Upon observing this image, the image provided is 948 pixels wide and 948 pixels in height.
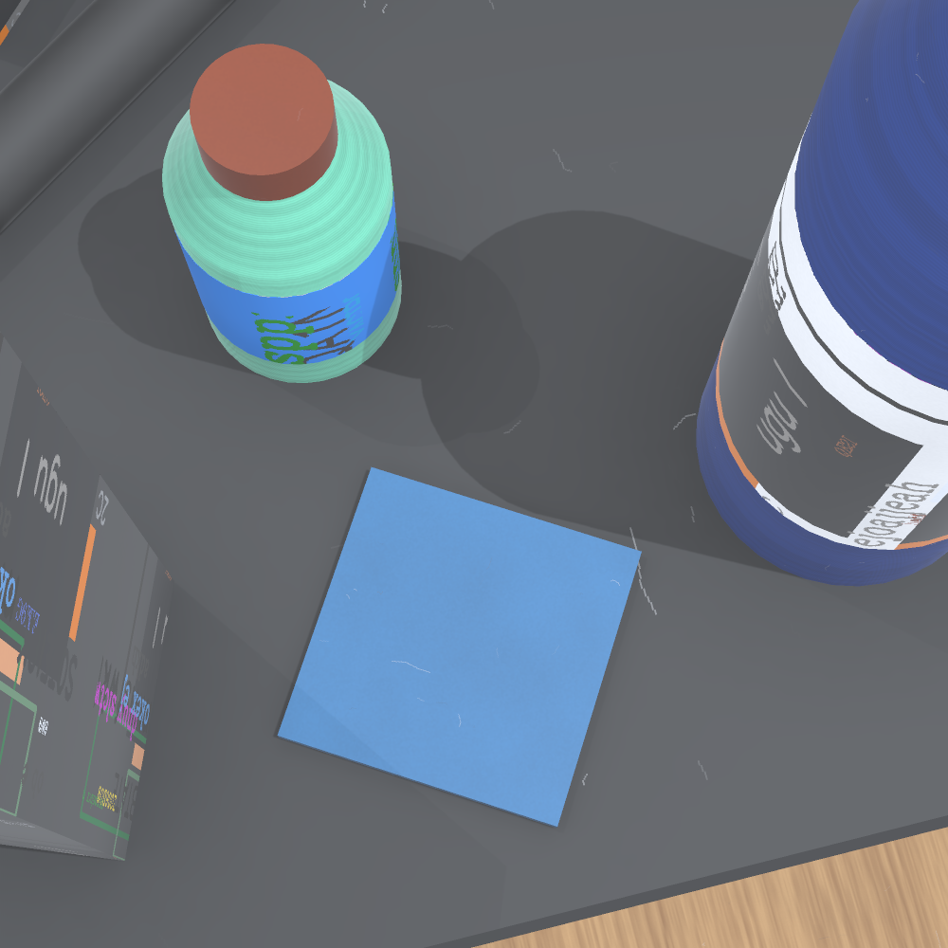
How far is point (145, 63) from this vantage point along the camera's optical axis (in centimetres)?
48.9

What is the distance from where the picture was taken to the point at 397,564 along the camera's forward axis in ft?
1.539

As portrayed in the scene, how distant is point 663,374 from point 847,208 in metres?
0.183

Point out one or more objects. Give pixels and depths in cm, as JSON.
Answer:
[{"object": "bottle", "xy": [285, 215], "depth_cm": 40.5}]

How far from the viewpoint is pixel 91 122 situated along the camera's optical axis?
0.487 meters

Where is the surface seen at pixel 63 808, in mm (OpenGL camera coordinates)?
(-83, -67, -381)

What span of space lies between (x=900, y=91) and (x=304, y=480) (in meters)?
0.228

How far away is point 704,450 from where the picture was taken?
1.538 ft

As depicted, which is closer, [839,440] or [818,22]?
[839,440]

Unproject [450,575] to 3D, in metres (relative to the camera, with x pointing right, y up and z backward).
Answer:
(-0.006, -0.025, -0.468)

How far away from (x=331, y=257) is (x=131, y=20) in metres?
0.113

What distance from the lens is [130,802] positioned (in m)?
0.450

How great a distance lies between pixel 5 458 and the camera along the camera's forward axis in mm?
307

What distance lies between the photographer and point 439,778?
17.91 inches

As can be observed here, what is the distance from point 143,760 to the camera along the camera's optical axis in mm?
460

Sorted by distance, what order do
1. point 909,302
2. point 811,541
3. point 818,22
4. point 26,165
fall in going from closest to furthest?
1. point 909,302
2. point 811,541
3. point 26,165
4. point 818,22

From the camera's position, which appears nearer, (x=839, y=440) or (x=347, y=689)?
(x=839, y=440)

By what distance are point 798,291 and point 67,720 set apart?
16.5 cm
